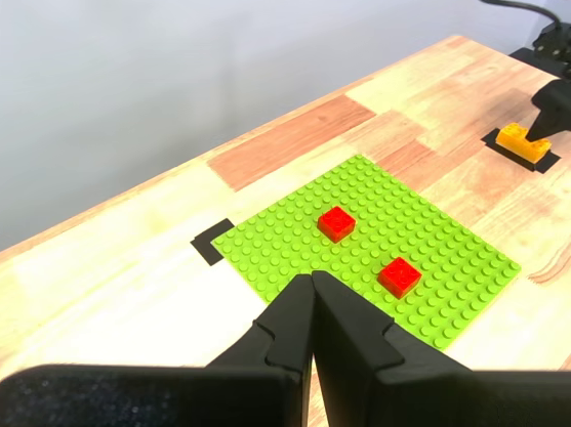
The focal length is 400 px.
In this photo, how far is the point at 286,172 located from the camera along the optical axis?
561 mm

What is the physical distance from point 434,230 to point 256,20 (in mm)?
896

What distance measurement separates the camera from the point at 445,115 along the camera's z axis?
0.668 metres

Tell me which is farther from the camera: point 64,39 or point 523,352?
point 64,39

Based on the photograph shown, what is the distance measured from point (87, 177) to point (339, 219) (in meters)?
0.866

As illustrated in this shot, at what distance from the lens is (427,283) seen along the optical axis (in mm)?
444

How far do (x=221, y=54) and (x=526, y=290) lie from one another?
97.4 centimetres

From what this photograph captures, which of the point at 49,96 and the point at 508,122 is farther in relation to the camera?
the point at 49,96

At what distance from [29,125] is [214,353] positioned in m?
0.806

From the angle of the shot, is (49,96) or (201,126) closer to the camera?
(49,96)

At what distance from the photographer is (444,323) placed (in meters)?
0.416

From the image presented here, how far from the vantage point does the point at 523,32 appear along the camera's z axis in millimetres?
2294

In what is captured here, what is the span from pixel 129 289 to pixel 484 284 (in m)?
0.389

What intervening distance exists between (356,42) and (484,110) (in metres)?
0.895

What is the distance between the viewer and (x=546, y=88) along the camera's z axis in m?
0.488

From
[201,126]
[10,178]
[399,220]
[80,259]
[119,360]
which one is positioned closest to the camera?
[119,360]

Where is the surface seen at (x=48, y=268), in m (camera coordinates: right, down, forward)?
(-0.268, 0.063, 0.445)

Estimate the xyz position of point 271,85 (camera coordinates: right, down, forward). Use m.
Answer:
(-0.048, -0.420, 1.322)

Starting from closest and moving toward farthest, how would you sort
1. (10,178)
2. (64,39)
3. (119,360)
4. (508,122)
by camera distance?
(119,360), (508,122), (64,39), (10,178)

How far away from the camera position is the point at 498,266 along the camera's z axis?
466 millimetres

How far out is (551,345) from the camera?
1.333ft

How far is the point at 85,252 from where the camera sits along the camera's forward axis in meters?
0.462

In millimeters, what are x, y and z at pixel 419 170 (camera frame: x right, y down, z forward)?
(189, -61, 574)
